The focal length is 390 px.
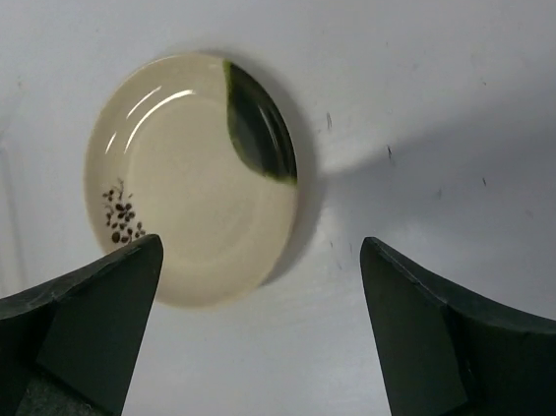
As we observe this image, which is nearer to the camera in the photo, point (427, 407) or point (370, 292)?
point (427, 407)

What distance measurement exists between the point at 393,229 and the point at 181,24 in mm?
176

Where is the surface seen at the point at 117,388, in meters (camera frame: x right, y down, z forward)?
(-0.046, 0.052, 0.112)

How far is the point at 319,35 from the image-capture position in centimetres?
19.5

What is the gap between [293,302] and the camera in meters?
0.23

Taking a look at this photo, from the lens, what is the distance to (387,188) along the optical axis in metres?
0.19

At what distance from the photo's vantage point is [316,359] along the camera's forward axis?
0.733 ft

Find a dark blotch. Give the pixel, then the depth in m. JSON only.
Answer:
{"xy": [262, 128], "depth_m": 0.209}

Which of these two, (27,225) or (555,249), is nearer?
(555,249)

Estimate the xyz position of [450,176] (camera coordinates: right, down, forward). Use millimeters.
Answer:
(79, -14, 177)

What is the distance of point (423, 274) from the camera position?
4.04 inches

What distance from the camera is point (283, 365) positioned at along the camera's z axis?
23.4 centimetres

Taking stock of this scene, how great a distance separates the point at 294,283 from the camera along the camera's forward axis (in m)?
0.22

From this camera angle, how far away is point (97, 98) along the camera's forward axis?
27.6 cm

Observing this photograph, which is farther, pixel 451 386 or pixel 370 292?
pixel 370 292

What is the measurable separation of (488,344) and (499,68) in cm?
14.2

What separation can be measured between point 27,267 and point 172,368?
0.587ft

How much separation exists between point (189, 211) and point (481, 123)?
0.17m
